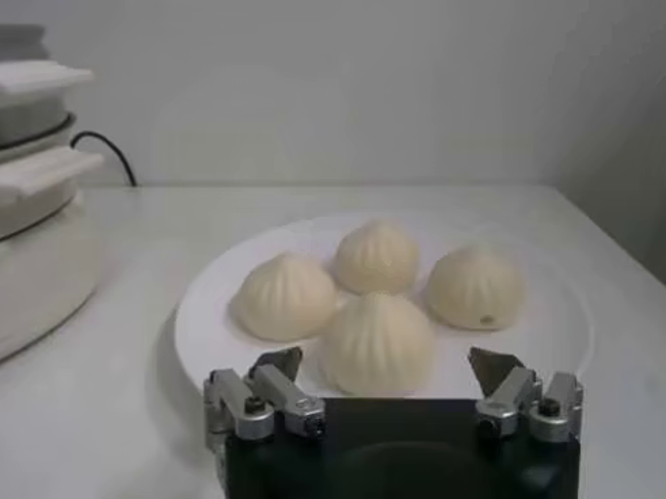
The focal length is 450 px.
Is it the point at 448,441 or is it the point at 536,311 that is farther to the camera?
the point at 536,311

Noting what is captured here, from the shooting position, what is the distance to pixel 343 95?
0.614 m

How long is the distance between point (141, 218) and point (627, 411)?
0.565 meters

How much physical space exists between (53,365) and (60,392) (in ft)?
0.116

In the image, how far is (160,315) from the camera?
0.397 metres

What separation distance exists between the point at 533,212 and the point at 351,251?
337 mm

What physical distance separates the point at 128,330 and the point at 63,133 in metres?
0.165

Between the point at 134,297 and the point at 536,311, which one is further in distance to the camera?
the point at 134,297

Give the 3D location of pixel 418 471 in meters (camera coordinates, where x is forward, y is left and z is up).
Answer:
(0.124, -0.024, -0.063)

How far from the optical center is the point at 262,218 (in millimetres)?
591

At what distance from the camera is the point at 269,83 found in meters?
0.615

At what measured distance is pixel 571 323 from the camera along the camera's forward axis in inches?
12.77

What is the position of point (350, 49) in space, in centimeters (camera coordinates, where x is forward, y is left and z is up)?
(58.7, -2.4, 26.4)

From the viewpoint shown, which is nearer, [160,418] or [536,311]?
[160,418]

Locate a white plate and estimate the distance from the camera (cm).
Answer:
[212,305], 38.1 cm

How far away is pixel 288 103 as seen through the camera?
0.625 meters

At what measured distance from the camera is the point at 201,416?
0.290 metres

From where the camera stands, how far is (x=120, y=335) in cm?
37.3
